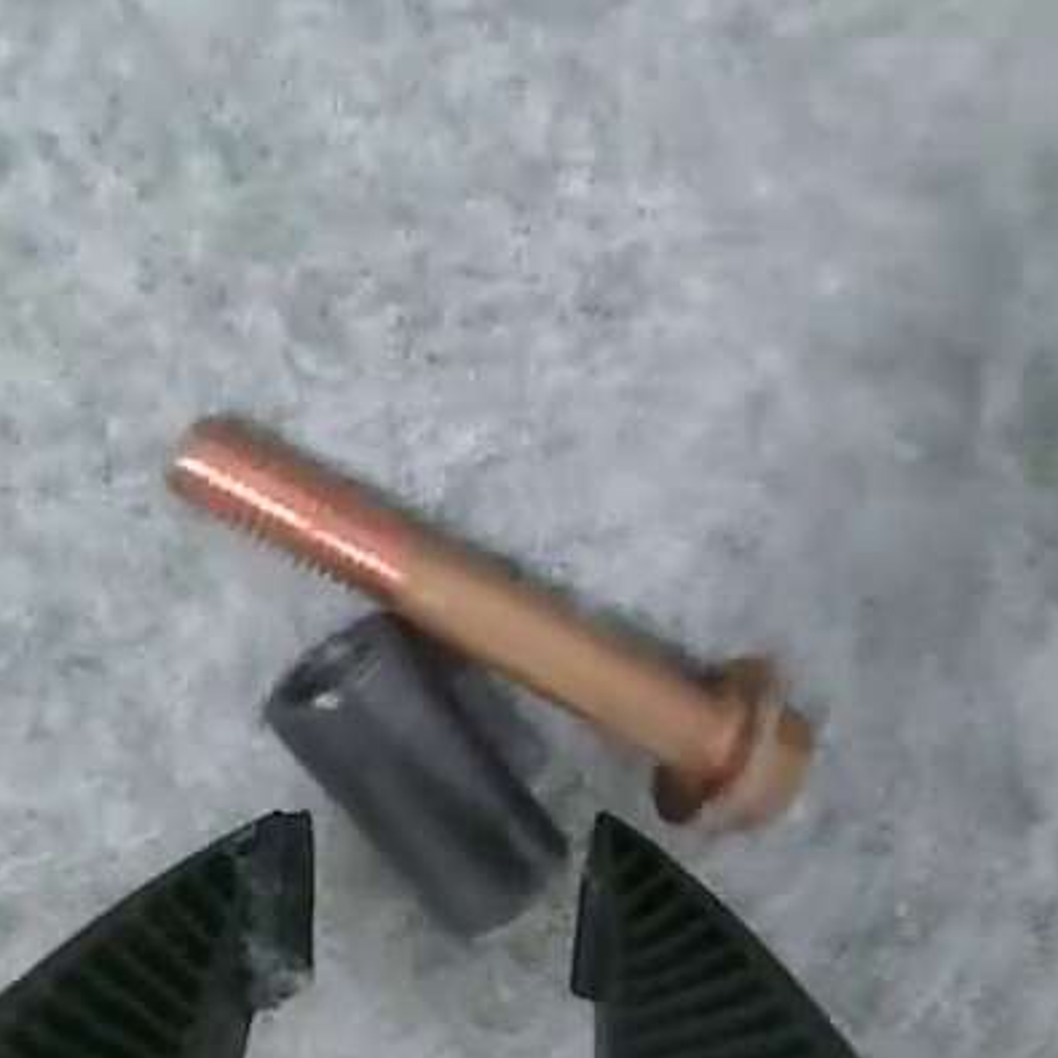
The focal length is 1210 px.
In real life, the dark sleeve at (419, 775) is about 37 millimetres long.
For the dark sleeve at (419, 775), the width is 18 millimetres.
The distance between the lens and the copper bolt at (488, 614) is 132 millimetres.
